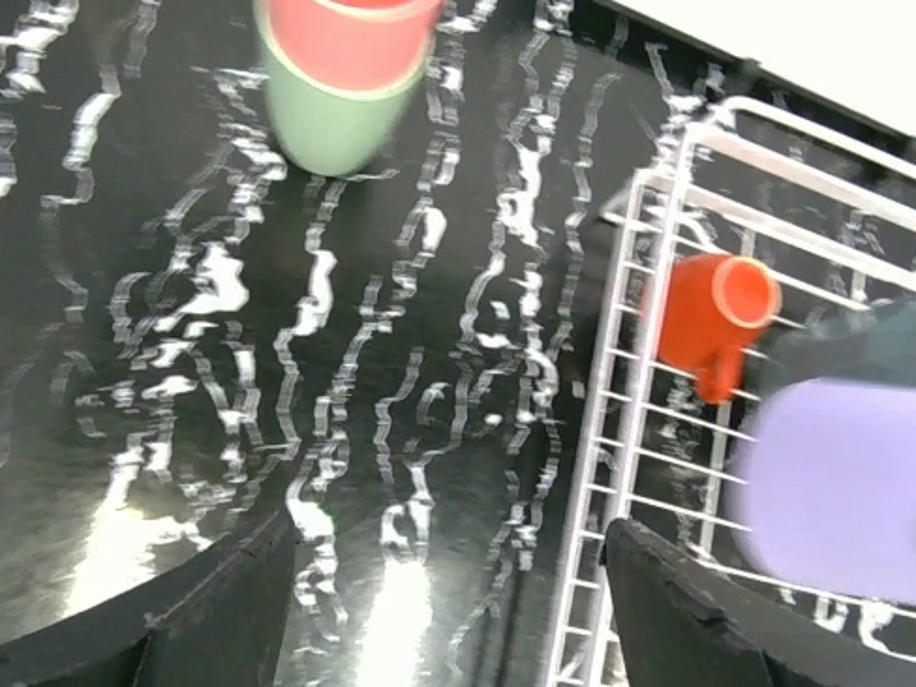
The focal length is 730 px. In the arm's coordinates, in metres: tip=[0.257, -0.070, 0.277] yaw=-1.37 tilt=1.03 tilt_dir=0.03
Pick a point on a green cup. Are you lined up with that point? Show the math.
Green cup: pixel (333, 130)
Where the gripper would land if lowered straight down: (324, 536)
Offset right in the image ~ -0.011 m
Offset up in the image ~ 0.199 m
Image right, in the arm's axes = (cos(yaw), sin(yaw)) = (cos(-1.37), sin(-1.37)) = (0.199, -0.980)
Image up, in the arm's axes = (-sin(yaw), cos(yaw)) = (0.980, 0.199)
Move = offset right * image right + offset up * image up = -0.011 * (0.199, -0.980) + 0.199 * (0.980, 0.199) = (0.193, 0.050) m
Target = tip + move = (0.257, -0.070) + (0.193, 0.050) = (0.450, -0.020) m
Length of the move = sqrt(0.193**2 + 0.050**2) = 0.199 m
Lined up (within 0.02 m)? 0.199 >= 0.02, so no
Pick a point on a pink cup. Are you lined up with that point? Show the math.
Pink cup: pixel (353, 36)
Where the gripper would land if lowered straight down: (324, 536)
Offset right in the image ~ -0.009 m, ignoring height (the point only appears right of the landing spot because of the viewpoint)
Offset up in the image ~ 0.200 m
Image right, in the arm's axes = (cos(yaw), sin(yaw)) = (cos(-1.37), sin(-1.37)) = (0.199, -0.980)
Image up, in the arm's axes = (-sin(yaw), cos(yaw)) = (0.980, 0.199)
Move = offset right * image right + offset up * image up = -0.009 * (0.199, -0.980) + 0.200 * (0.980, 0.199) = (0.194, 0.049) m
Target = tip + move = (0.257, -0.070) + (0.194, 0.049) = (0.451, -0.021) m
Length of the move = sqrt(0.194**2 + 0.049**2) = 0.200 m
Lined up (within 0.02 m)? 0.200 >= 0.02, so no
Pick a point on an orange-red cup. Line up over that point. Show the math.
Orange-red cup: pixel (725, 299)
Where the gripper would land if lowered straight down: (324, 536)
Offset right in the image ~ 0.189 m
Offset up in the image ~ 0.123 m
Image right, in the arm's axes = (cos(yaw), sin(yaw)) = (cos(-1.37), sin(-1.37)) = (0.199, -0.980)
Image up, in the arm's axes = (-sin(yaw), cos(yaw)) = (0.980, 0.199)
Move = offset right * image right + offset up * image up = 0.189 * (0.199, -0.980) + 0.123 * (0.980, 0.199) = (0.158, -0.161) m
Target = tip + move = (0.257, -0.070) + (0.158, -0.161) = (0.415, -0.231) m
Length of the move = sqrt(0.158**2 + (-0.161)**2) = 0.226 m
Already lined up (within 0.02 m)? 0.226 >= 0.02, so no
